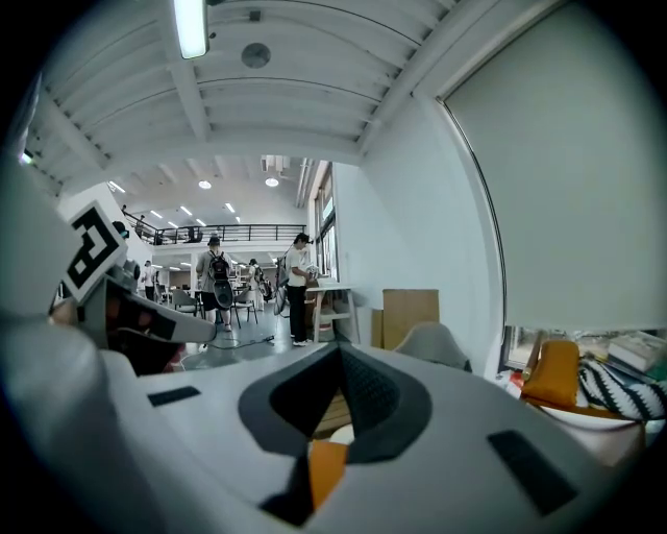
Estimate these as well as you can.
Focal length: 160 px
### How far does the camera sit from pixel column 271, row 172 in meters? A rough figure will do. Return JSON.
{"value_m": 5.7}

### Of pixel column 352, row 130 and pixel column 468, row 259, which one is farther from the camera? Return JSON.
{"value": "pixel column 352, row 130"}

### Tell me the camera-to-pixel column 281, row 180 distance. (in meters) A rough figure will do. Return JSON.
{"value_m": 6.4}

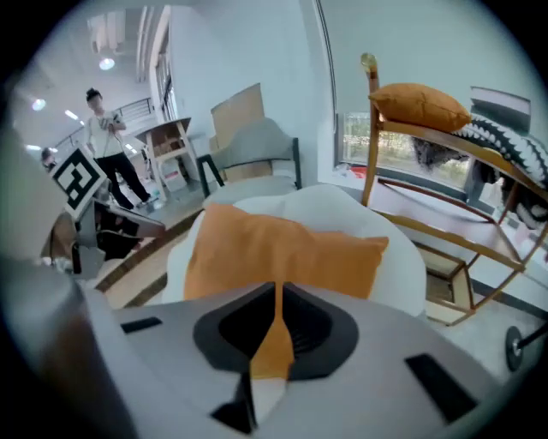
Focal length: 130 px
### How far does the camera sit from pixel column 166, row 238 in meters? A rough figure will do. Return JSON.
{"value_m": 0.9}

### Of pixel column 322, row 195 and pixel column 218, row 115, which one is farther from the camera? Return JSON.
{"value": "pixel column 218, row 115"}

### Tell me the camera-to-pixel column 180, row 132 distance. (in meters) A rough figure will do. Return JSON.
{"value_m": 1.0}

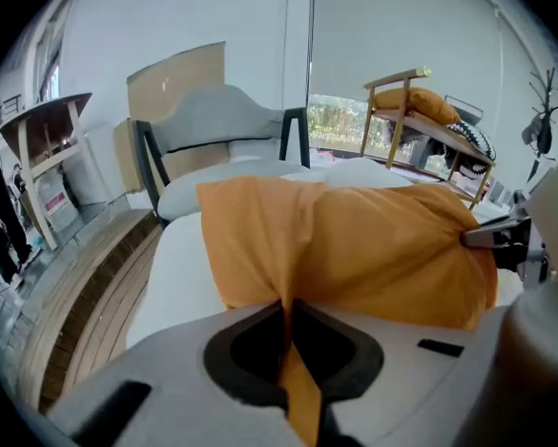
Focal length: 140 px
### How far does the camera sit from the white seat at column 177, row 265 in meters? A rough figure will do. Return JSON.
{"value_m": 0.2}

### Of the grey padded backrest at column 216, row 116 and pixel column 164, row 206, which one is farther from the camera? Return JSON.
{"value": "grey padded backrest at column 216, row 116"}

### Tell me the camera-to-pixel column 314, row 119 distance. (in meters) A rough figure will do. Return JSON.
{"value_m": 0.8}

